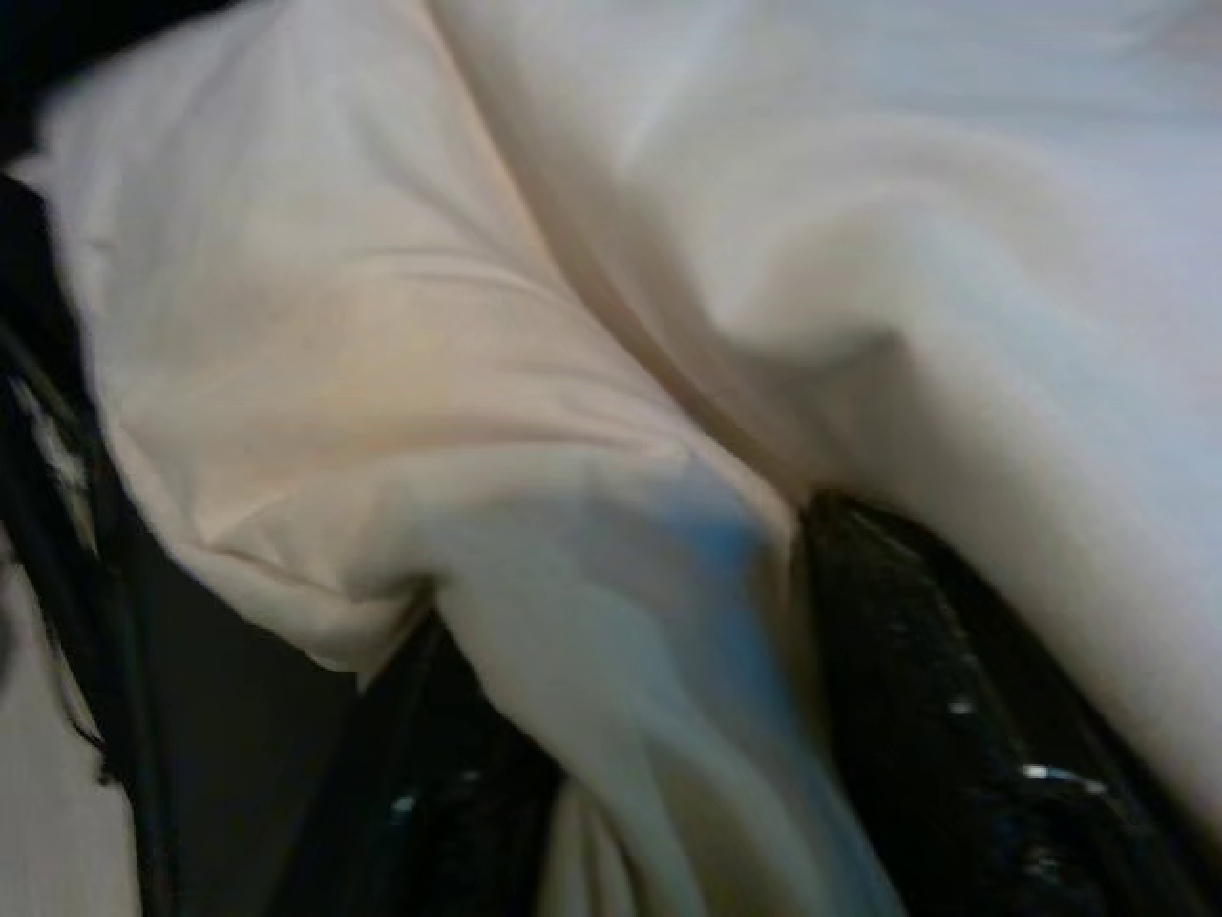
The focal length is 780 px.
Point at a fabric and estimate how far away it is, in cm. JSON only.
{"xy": [367, 402], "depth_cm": 8.9}
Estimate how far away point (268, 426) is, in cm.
9.6
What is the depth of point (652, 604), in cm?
7.0
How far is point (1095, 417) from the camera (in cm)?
6.5
